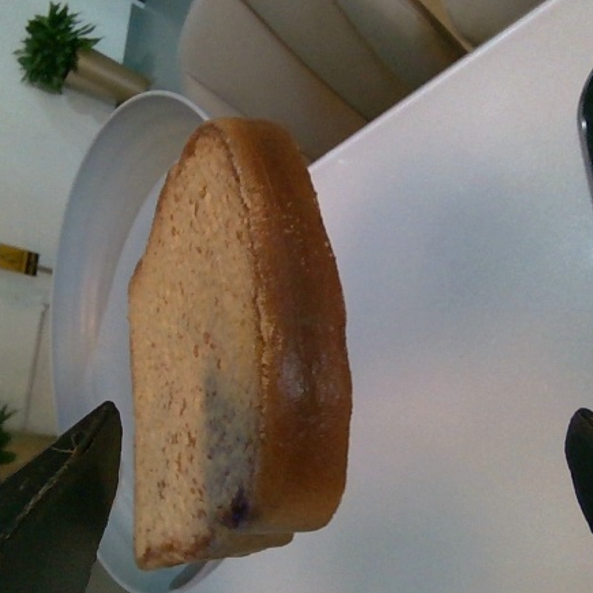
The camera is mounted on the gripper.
In the left-right direction, how far is the bread seen at (237, 340) from the fingers? (in cm)

left by 2.0

how much further forward from the gripper tips to the bread seen at (237, 340)
(in cm) Leave out the unit.

1.5

